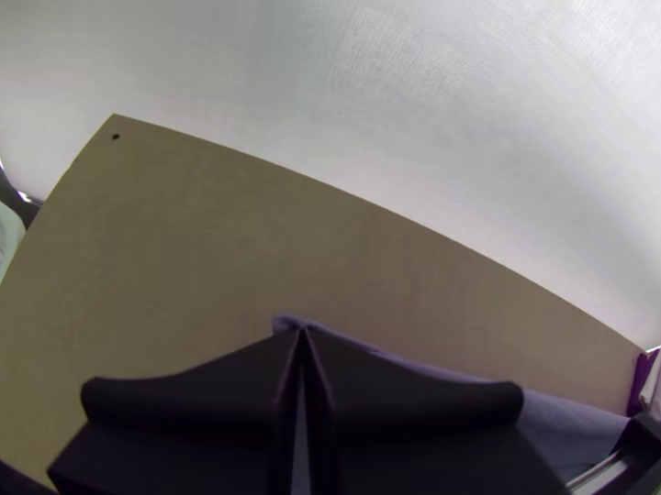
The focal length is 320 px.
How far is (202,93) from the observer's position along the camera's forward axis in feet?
0.993

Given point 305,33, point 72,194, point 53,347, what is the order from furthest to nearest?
point 305,33
point 72,194
point 53,347

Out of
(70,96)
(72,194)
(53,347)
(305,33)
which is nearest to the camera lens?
(53,347)

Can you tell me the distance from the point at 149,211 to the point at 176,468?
0.214m

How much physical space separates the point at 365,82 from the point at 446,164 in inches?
5.24

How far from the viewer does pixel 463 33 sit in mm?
213

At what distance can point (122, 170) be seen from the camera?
20.9 centimetres

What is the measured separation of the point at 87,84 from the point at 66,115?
0.287ft

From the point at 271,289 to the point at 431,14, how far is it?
26.0 cm

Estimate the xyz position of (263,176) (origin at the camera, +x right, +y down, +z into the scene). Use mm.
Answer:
(-54, -58, 250)

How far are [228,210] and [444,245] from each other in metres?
0.195

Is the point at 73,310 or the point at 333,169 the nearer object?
the point at 73,310

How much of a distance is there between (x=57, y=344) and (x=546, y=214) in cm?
53.6

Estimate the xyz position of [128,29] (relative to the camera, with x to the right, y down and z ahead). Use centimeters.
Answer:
(-20.9, -23.9, 22.7)

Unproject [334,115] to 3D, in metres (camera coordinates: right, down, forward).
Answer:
(0.006, -0.139, 0.315)

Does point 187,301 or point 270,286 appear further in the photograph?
point 270,286

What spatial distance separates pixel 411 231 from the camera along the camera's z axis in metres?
0.278

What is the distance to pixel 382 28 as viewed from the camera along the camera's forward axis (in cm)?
22.7

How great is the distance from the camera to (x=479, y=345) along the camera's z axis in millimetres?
252

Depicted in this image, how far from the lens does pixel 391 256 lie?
0.258 meters

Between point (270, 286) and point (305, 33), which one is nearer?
point (270, 286)

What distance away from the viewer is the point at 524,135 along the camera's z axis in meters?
0.282

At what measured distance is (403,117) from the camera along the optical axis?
0.990 feet
